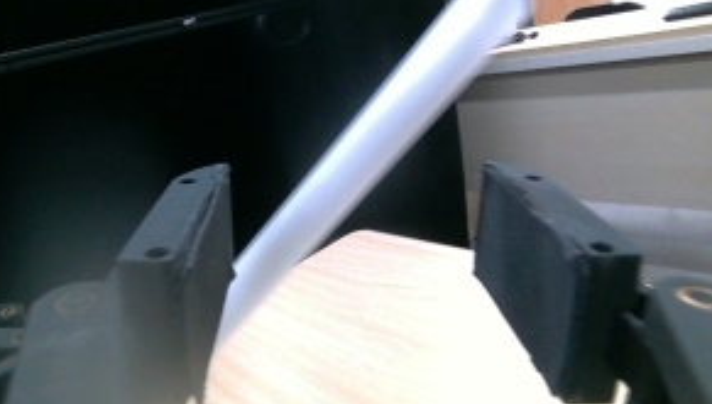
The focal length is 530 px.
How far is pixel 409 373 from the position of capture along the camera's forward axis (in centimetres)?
49.3

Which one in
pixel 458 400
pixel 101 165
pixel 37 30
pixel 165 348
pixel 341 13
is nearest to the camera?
pixel 165 348

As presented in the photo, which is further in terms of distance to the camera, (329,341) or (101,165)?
(101,165)

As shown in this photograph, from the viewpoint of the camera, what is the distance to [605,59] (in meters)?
1.51

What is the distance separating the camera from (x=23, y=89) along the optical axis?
1.21m

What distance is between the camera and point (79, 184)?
4.426 feet

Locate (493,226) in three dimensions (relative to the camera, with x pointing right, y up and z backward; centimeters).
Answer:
(2.8, -0.5, -11.5)

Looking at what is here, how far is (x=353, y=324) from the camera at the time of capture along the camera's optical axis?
1.925 feet

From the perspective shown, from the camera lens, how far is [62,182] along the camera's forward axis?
1313 mm

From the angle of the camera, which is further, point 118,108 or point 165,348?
point 118,108

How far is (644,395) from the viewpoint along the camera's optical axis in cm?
7.5

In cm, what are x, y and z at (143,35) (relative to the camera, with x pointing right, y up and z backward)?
(-58.4, 45.6, -138.9)

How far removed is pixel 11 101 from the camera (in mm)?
1193

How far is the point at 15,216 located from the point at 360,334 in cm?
108.4

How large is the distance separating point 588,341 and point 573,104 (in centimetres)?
169.3

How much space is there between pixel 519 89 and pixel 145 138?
3.825ft

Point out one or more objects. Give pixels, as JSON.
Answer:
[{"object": "strip", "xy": [392, 123]}]

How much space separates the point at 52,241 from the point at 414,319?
1127mm
